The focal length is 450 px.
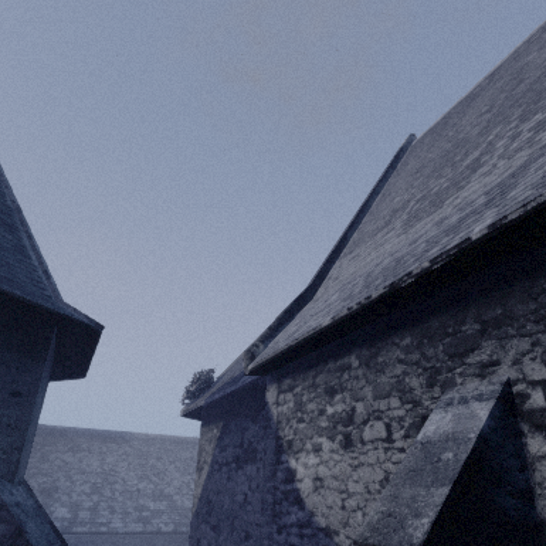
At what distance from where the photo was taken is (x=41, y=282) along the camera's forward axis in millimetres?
7195

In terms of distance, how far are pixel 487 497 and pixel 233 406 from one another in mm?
8435

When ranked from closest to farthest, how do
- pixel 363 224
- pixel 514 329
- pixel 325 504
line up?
pixel 514 329, pixel 325 504, pixel 363 224

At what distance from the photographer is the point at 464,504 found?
2.89m

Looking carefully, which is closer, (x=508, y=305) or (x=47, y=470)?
(x=508, y=305)

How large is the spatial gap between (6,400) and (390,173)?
29.8 ft

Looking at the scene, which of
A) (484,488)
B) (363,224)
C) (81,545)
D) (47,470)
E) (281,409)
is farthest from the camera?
(47,470)

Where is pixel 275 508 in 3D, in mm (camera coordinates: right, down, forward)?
(55, 3372, 6553)

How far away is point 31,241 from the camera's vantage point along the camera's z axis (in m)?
7.75

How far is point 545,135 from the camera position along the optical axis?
4669mm

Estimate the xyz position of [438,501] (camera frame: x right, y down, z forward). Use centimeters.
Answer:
(106, 144, 288)

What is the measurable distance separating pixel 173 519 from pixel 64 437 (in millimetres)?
10189

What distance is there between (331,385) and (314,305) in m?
2.01

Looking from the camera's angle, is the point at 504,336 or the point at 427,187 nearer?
the point at 504,336

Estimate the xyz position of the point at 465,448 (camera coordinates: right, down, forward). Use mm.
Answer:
(1337, 1212, 3125)

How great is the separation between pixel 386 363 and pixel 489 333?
1390 mm

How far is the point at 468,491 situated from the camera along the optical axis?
9.65 feet

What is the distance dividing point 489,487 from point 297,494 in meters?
3.60

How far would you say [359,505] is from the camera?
485 cm

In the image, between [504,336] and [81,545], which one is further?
[81,545]

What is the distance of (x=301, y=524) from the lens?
5.84m

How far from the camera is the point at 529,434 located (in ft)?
10.7

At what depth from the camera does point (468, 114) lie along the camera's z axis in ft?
27.9
